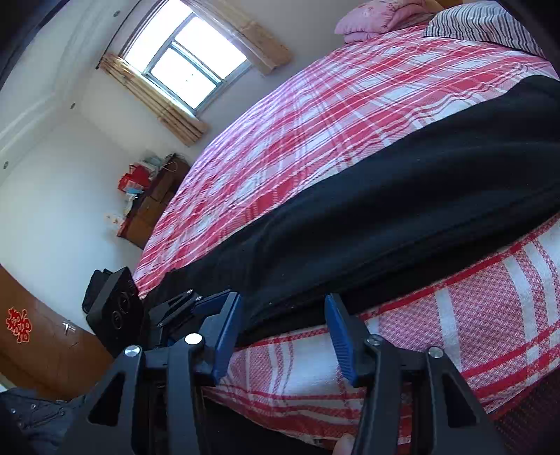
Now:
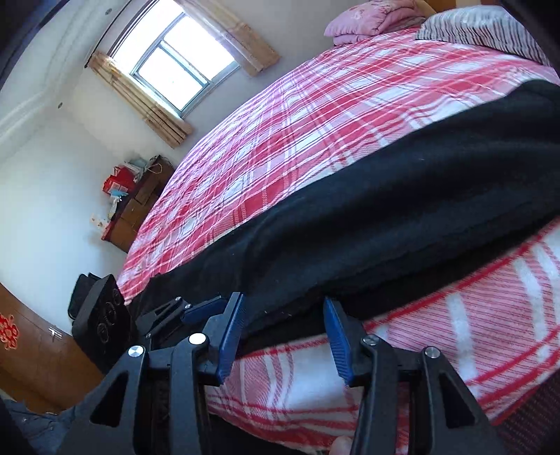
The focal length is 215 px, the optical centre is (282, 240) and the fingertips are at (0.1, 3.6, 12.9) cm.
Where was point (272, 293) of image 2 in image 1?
[279, 287]
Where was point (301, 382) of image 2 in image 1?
[300, 369]
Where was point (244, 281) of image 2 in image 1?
[254, 276]
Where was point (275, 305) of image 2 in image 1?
[281, 298]
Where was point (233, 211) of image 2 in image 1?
[245, 209]
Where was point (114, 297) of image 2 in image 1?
[129, 288]
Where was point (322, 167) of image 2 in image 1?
[328, 167]
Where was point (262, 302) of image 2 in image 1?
[269, 295]
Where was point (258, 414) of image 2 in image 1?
[261, 401]
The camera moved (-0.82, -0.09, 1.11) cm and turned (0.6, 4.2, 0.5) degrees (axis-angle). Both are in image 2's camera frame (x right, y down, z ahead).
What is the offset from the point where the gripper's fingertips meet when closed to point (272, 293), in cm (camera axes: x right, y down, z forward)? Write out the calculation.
Match in image 1: (279, 287)
Lens distortion: small
With the camera's turn undone = (279, 287) rotated by (-0.6, -4.2, -0.5) degrees = (264, 290)
Parallax in x = 264 - 272 = -8 px, too small to triangulate
Depth: about 15.7 cm
Right of the camera = (x - centre x) * depth / focal length = (272 - 282) * 15.7 / 215 = -0.7 cm
Down from the camera = (y - centre y) * depth / focal length = (293 - 240) * 15.7 / 215 = 3.9 cm
From the fingertips = (right, down, depth) - fingertips = (-0.7, 3.9, 15.7) - (0.1, 3.6, 12.9) = (-0.8, 0.3, 2.8) cm
Between the fingers? no
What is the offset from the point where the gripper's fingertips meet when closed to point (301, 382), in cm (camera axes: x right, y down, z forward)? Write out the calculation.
Match in image 1: (300, 369)
Lens distortion: large, but it mostly cancels out here
With the camera's turn undone = (300, 369) rotated by (-0.6, -4.2, -0.5) degrees = (285, 372)
Parallax in x = 285 - 301 = -16 px
Pixels from centre = 285 - 282 = 3 px
Depth = (focal length * move right - pixels from centre * move ahead) / parallax = (215 * (-0.82) - 3 * 1.11) / (-16) = (-176.3 - 3.33) / (-16) = -179.63 / (-16) = 11.2 cm
Right of the camera: about 1.2 cm
Down from the camera: about 8.8 cm
From the fingertips = (right, down, depth) - fingertips = (1.2, 8.8, 11.2) - (0.1, 3.6, 12.9) = (1.1, 5.2, -1.7) cm
Between the fingers? no
